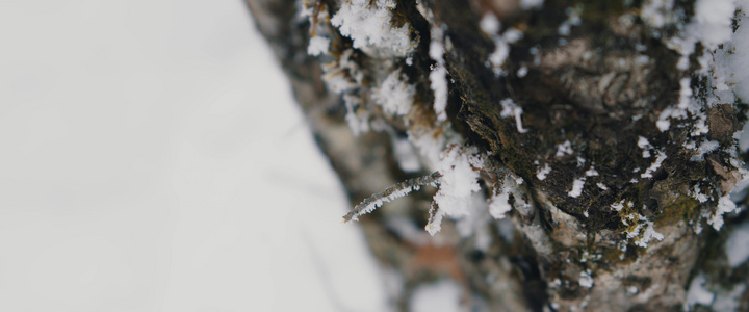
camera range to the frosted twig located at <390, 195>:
170 mm.
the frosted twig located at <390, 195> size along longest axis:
42 mm.
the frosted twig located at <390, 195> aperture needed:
5 mm.
